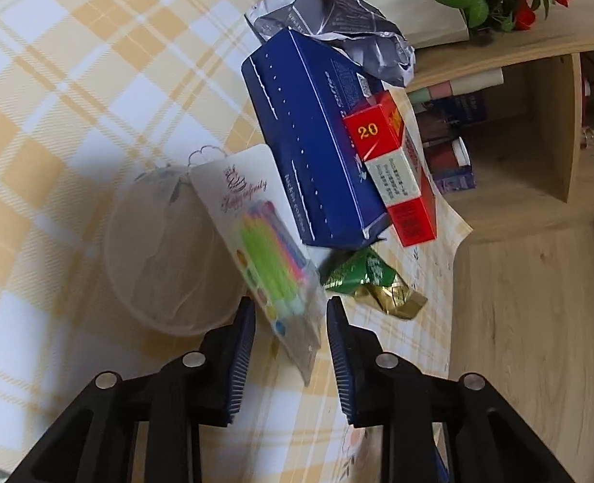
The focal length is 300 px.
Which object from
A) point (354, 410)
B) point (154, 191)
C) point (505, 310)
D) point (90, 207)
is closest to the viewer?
point (354, 410)

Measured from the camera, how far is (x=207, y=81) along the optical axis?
13.5 centimetres

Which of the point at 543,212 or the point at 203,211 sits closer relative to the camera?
the point at 203,211

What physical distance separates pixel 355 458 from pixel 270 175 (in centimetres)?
24.5

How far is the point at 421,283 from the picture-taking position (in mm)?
392

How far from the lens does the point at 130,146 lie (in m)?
0.101

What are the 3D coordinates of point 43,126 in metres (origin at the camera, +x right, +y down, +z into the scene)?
(-0.090, -0.040, 0.070)

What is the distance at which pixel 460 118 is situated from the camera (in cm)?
70.6

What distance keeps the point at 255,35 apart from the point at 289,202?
4.91 inches

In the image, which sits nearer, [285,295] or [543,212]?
[285,295]

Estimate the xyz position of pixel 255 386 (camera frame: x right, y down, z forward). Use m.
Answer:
(-0.021, 0.074, 0.138)

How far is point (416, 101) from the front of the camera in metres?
0.469

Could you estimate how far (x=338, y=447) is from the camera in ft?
0.626

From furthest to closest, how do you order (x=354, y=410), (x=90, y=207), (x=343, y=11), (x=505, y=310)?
(x=505, y=310) → (x=343, y=11) → (x=90, y=207) → (x=354, y=410)

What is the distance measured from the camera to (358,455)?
215 mm

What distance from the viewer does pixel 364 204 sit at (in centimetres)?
15.0

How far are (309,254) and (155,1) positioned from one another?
0.175 m

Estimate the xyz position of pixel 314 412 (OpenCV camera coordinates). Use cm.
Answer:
(1.2, 11.3, 17.3)

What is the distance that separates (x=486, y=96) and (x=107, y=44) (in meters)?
0.918

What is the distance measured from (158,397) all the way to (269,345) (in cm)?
9.1

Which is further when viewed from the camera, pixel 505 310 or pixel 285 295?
pixel 505 310

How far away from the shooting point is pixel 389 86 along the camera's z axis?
0.399m

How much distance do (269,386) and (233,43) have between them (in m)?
0.202
